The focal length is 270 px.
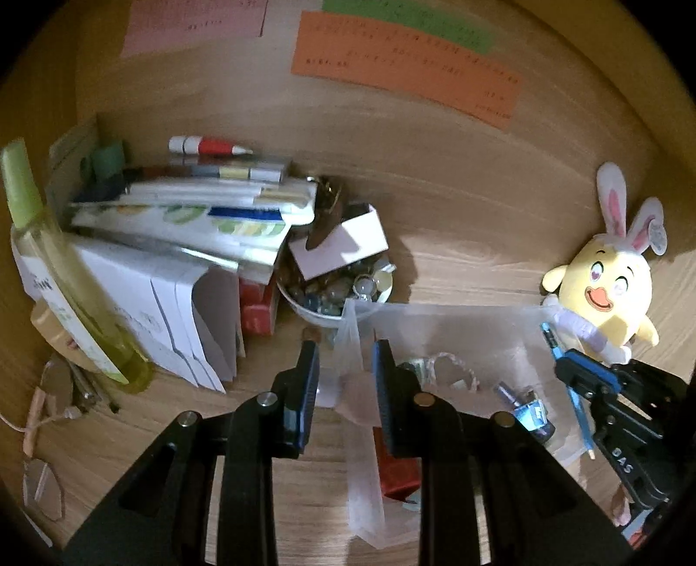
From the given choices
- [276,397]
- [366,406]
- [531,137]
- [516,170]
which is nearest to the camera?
[276,397]

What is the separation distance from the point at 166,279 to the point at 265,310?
10.4cm

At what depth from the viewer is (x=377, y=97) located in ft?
0.61

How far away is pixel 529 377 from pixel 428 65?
0.35m

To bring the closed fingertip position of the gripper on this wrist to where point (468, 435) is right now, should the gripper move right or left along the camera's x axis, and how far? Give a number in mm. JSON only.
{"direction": "right", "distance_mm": 37}

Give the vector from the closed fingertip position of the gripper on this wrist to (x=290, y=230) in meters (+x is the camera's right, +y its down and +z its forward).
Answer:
(-0.033, -0.065, 0.022)

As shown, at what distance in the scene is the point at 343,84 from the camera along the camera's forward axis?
178 mm

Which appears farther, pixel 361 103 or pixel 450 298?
pixel 450 298

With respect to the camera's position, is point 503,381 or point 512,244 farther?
point 512,244

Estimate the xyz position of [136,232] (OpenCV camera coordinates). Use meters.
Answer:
(-0.126, -0.029, 0.120)

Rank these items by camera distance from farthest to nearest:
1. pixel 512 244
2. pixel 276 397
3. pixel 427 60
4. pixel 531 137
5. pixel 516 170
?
pixel 512 244 > pixel 516 170 > pixel 531 137 > pixel 427 60 > pixel 276 397

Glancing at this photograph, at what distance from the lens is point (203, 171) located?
17.4cm

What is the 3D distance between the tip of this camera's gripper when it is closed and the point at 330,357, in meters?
0.12

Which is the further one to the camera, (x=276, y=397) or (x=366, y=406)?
(x=366, y=406)

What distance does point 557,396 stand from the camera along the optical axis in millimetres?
225

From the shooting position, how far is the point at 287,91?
17.9 cm

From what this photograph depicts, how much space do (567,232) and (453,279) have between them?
0.20m

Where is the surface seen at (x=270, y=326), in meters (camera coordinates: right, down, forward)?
(-0.065, 0.039, 0.218)

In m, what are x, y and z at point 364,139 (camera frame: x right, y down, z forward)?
(0.015, -0.126, 0.214)

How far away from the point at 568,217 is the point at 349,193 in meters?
0.30

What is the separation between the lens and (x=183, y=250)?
0.396ft

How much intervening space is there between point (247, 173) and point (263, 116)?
0.06 meters

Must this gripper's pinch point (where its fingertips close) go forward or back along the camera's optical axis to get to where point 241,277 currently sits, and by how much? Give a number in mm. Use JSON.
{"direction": "forward", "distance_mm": 47}

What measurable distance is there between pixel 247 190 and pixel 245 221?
30 millimetres

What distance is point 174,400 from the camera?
0.18 metres

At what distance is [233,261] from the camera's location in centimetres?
12.3

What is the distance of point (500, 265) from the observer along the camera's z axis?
1.075 ft
